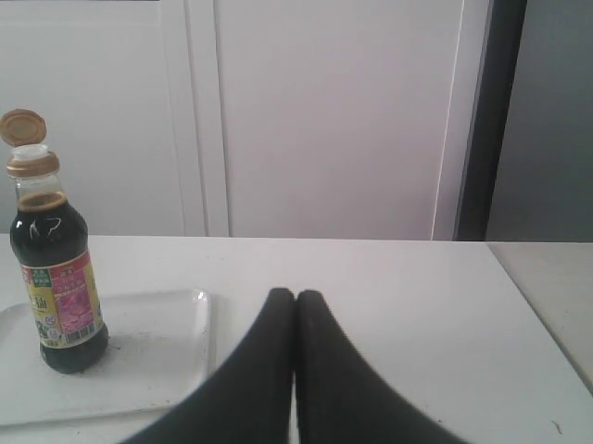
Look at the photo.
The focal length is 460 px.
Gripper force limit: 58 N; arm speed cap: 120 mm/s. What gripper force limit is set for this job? 58 N
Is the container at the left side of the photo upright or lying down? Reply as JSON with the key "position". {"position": "upright"}
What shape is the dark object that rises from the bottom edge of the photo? Tapered, with a narrow tip
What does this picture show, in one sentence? A bottle of dark liquid with a colourful label stands on a pale, flat tray-like surface at the left of a white tabletop, with pale panels behind and a dark pointed shape at the bottom.
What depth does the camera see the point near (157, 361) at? About 495mm from the camera.
